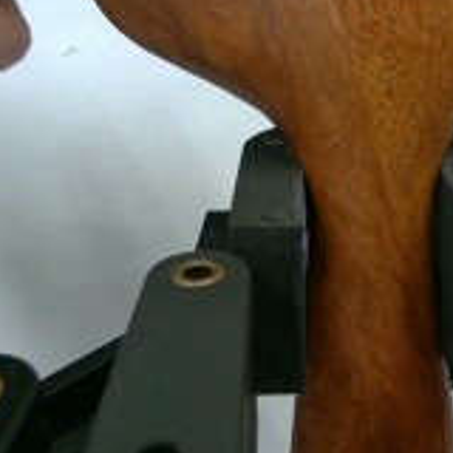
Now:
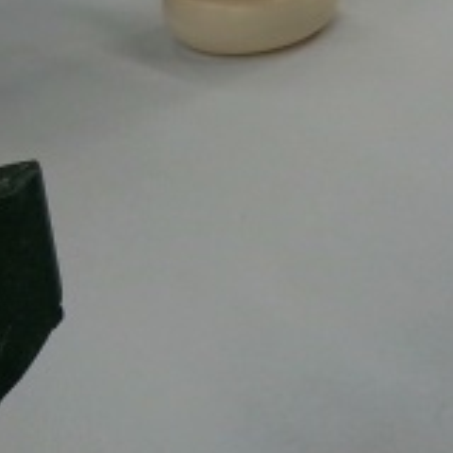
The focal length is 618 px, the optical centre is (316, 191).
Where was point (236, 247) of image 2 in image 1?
out of view
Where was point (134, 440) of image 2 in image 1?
out of view
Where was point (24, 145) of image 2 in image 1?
hidden
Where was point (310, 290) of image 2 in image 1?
out of view
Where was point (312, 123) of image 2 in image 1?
out of view
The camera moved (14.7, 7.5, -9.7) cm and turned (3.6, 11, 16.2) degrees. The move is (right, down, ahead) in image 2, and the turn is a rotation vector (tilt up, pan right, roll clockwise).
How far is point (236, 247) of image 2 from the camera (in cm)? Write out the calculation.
Same point in image 1: out of view, so can't triangulate
Estimated depth ≈ 21.3 cm
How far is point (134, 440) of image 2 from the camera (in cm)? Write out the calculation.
Same point in image 1: out of view, so can't triangulate
Estimated depth ≈ 15.7 cm
